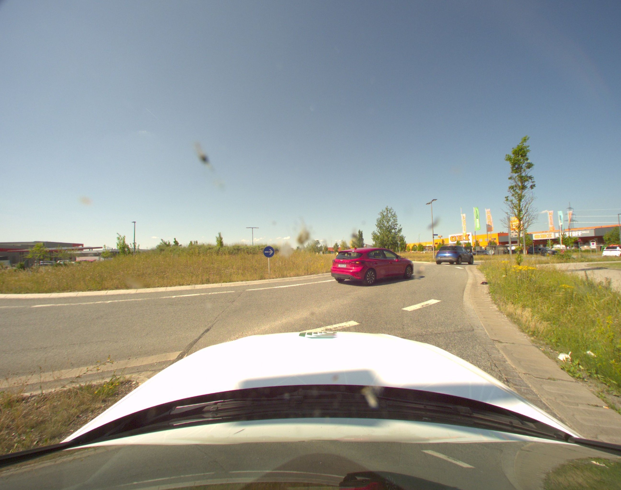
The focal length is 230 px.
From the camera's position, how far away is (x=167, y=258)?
45.1 feet

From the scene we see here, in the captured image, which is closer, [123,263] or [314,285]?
[314,285]

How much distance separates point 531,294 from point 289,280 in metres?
8.20

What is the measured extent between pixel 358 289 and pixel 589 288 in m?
5.75

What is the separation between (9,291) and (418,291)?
53.7 ft

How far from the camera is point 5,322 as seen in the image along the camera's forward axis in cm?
531

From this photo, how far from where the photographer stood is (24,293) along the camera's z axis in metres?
9.00

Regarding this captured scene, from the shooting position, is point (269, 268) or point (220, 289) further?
point (269, 268)

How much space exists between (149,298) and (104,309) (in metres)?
1.31

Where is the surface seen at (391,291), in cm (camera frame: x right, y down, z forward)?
(244, 152, 744)

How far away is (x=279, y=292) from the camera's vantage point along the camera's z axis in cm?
797

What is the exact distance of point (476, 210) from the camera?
44649 mm

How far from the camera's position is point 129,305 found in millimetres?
6601

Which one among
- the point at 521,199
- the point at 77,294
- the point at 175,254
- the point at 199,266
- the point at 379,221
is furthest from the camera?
the point at 379,221

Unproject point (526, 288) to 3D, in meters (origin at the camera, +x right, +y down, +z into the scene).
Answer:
(5.67, 1.18, 6.23)

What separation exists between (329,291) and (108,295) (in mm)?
7954

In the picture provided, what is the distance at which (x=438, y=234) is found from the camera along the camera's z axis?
26.9 m

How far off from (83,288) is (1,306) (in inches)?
80.6

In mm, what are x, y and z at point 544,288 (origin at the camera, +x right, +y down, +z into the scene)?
(6188, 1198, 6272)

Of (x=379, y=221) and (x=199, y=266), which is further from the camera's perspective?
(x=379, y=221)

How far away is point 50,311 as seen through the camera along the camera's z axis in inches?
244

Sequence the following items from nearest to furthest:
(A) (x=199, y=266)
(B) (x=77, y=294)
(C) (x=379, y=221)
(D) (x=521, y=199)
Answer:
(B) (x=77, y=294) < (D) (x=521, y=199) < (A) (x=199, y=266) < (C) (x=379, y=221)

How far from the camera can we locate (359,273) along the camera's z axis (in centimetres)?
860
